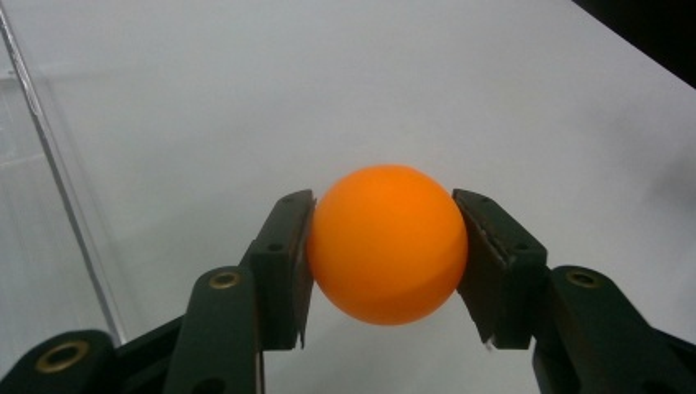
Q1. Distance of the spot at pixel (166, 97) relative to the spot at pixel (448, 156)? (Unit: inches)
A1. 7.5

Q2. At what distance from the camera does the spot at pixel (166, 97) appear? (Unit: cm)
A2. 22.0

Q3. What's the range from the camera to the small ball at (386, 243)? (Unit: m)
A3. 0.068

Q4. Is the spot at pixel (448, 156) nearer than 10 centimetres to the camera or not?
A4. nope

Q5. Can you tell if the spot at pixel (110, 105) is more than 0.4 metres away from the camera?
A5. nope

